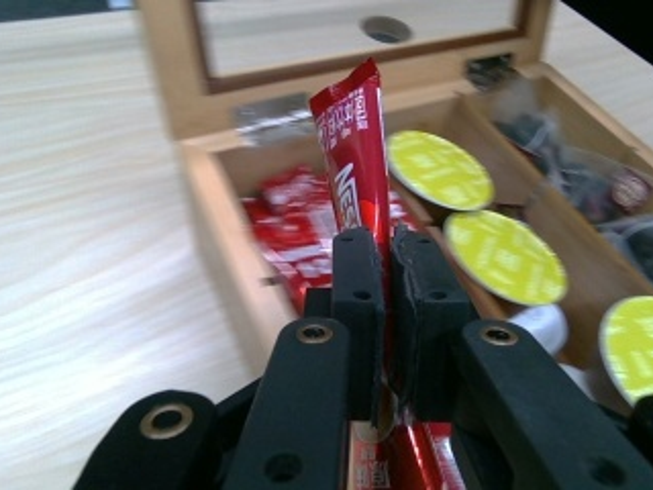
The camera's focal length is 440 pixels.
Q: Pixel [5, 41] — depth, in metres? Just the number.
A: 0.337
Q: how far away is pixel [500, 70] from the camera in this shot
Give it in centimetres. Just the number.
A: 25.5
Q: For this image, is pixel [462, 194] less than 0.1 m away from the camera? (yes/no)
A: no
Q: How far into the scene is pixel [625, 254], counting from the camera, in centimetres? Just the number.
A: 20.5
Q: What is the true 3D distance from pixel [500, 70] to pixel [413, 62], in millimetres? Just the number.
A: 65
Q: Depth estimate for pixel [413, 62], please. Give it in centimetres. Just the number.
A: 22.6
